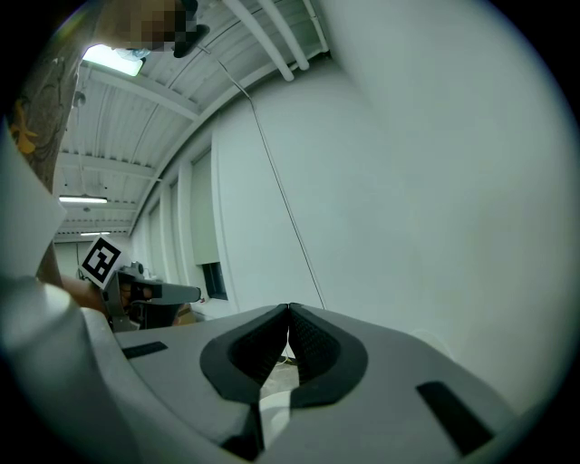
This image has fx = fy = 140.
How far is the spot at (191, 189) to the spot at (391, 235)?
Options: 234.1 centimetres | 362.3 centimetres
234.1 centimetres
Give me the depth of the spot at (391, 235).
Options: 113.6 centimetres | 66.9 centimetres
66.9 centimetres
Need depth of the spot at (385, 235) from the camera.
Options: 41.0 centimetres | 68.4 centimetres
68.4 centimetres
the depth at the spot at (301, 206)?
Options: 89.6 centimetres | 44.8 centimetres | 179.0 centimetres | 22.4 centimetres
89.6 centimetres
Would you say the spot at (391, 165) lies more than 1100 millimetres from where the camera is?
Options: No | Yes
No
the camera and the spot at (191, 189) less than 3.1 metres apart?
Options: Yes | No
Yes
